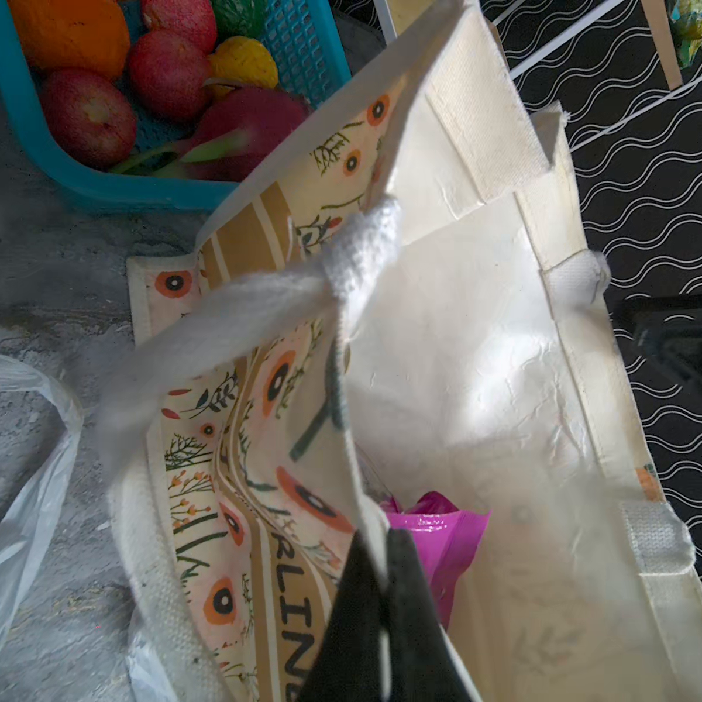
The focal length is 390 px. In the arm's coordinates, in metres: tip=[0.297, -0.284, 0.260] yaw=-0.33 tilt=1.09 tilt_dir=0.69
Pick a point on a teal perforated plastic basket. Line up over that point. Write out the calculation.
Teal perforated plastic basket: pixel (302, 40)
Where the gripper would land: (112, 525)
Gap right in the picture ≈ 0.050 m
Gap up in the picture ≈ 0.401 m
Picture right, in the arm's axes = (cos(yaw), sin(yaw)) = (cos(-0.33), sin(-0.33)) = (0.946, -0.324)
Picture up, in the arm's axes = (-sin(yaw), cos(yaw)) = (0.324, 0.946)
Move = gap right × picture right + gap up × picture up = 0.050 × (0.946, -0.324) + 0.401 × (0.324, 0.946) = (0.177, 0.363) m
New position = tip + move = (0.297, -0.284) + (0.177, 0.363) = (0.474, 0.079) m
Length of the move = √(0.177² + 0.363²) = 0.404 m
Lined up before the move (within 0.02 m)? 0.404 ≥ 0.02, so no
